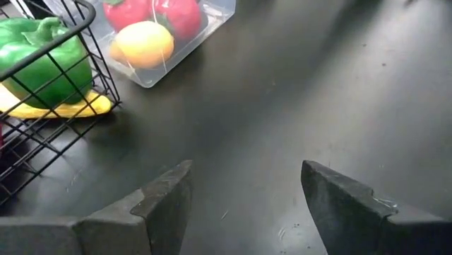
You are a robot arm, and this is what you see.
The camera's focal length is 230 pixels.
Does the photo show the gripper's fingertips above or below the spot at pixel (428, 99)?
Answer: below
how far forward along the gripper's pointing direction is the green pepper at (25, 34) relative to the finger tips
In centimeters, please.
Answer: 11.5 cm
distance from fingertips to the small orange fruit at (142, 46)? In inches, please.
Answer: 8.3 in
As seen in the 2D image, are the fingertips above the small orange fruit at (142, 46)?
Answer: no
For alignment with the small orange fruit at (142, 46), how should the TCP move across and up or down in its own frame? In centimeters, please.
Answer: 10.6 cm to the left, then 5.6 cm up
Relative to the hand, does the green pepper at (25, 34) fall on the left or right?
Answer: left
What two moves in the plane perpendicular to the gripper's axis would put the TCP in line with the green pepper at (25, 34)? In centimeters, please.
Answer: 18.6 cm to the left, then 6.6 cm up
